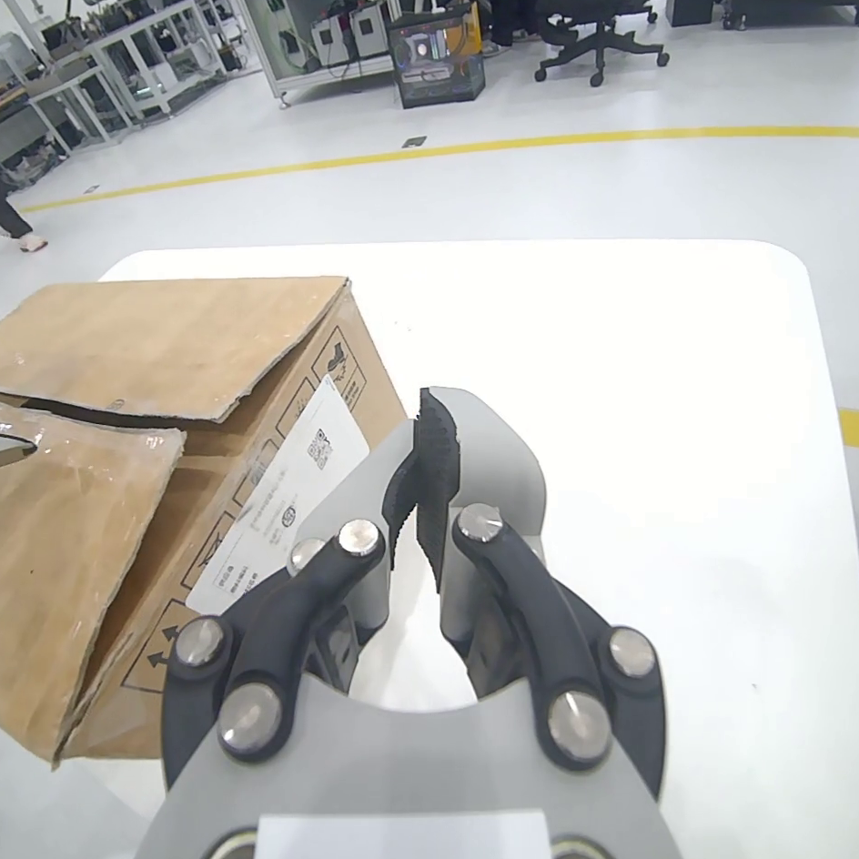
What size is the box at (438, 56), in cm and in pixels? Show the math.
Physical size ≈ 49.1 cm
Opposite edges: (394, 64), (481, 49)
Size in the image = √((481 - 394)² + (64 - 49)²) = 88 px
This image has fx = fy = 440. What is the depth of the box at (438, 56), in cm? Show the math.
Distance from the camera = focal length × physical size / size in the image = 440 × 49.1 / 88 = 245.5 cm
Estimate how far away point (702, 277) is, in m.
0.40
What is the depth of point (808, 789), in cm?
19.0
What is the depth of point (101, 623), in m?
0.15
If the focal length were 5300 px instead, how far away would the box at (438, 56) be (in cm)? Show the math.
Distance from the camera = focal length × physical size / size in the image = 5300 × 49.1 / 88 = 2957.2 cm
